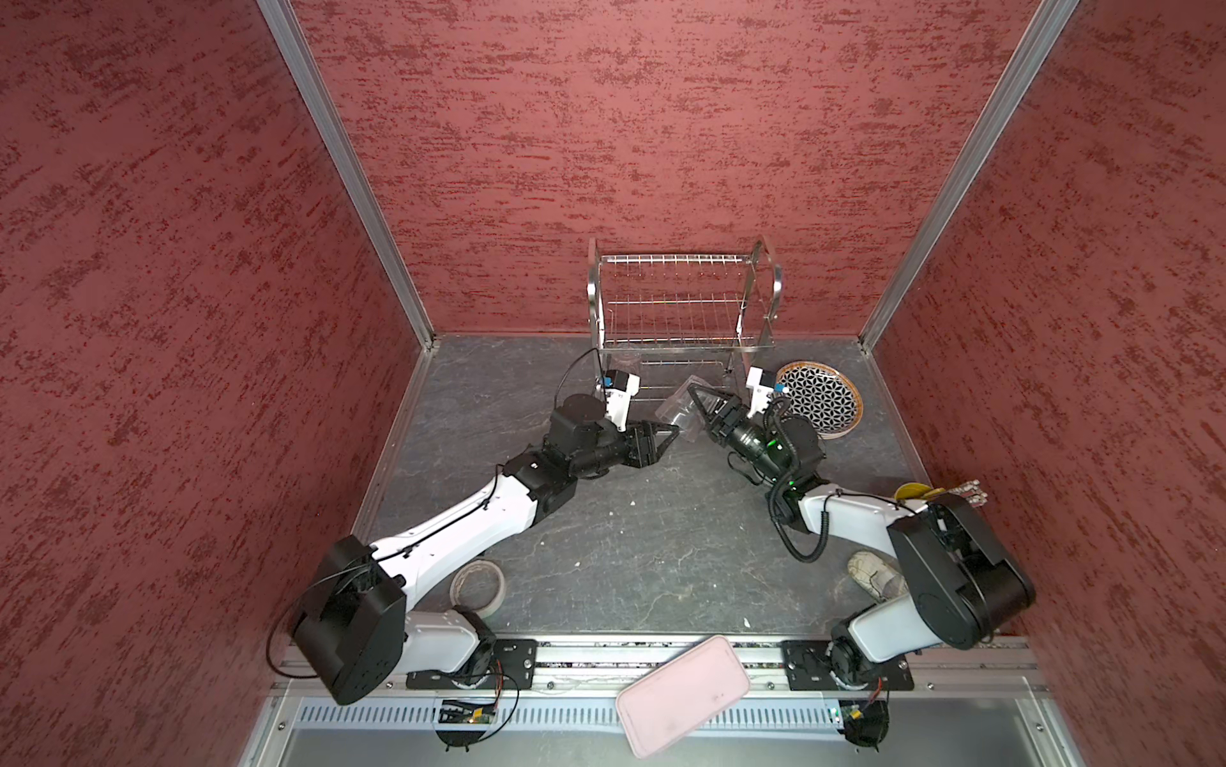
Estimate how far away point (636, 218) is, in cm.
99.5
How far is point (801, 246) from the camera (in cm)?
105.0
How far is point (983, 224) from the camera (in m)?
0.886
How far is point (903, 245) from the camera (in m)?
1.055
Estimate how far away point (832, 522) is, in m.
0.613
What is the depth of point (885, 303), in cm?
115.9
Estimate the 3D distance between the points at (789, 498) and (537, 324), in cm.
80.8
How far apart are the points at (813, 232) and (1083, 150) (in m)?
0.427
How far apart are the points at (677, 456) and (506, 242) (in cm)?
61.1
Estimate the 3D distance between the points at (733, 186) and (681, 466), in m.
0.588
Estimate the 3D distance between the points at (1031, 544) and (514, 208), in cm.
113.4
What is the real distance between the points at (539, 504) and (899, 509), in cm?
42.2
